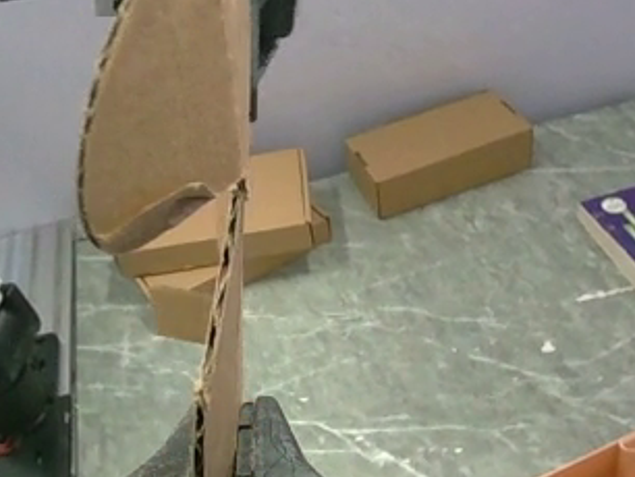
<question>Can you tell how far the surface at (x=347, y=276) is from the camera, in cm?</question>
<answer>Close to 83.7 cm.</answer>
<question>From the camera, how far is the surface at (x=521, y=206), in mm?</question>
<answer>Approximately 882 mm.</answer>
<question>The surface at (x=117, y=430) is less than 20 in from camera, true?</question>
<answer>No.</answer>
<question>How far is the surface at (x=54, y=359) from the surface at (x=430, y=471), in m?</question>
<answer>It comes to 0.382 m.</answer>
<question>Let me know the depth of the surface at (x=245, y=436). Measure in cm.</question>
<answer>Around 12.1 cm.</answer>
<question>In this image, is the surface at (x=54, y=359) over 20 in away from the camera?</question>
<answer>Yes.</answer>
